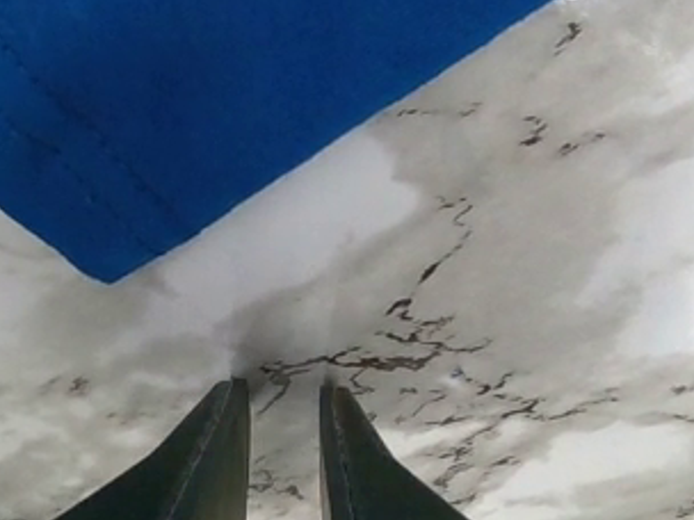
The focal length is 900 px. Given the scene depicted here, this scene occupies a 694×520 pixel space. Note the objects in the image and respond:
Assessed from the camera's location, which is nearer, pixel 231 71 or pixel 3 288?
pixel 231 71

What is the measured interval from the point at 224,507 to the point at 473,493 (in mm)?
64

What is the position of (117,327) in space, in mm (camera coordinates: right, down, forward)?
(-38, 11, 147)

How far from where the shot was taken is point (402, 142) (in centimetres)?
12.5

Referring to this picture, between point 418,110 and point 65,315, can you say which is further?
point 65,315

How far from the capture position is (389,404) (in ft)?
0.497

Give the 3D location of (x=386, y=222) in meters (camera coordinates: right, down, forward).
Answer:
(0.006, -0.005, 0.132)

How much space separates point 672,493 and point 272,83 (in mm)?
102

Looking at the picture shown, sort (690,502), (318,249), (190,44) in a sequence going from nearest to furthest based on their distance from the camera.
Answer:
(190,44) → (318,249) → (690,502)

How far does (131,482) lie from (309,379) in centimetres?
5.5

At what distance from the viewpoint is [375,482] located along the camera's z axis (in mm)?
99

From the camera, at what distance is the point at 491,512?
0.165 metres

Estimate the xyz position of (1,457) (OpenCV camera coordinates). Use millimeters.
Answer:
(-66, 38, 166)

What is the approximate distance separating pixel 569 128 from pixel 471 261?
0.025 meters

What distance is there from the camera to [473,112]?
122 millimetres

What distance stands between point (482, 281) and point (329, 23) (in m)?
0.047

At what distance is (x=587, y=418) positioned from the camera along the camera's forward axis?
15.0 cm

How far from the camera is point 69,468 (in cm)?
16.7

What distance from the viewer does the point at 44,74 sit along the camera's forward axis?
0.386 ft

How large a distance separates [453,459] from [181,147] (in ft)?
0.244

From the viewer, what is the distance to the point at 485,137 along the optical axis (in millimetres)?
124

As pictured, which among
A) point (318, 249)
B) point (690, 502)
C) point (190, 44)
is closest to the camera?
point (190, 44)
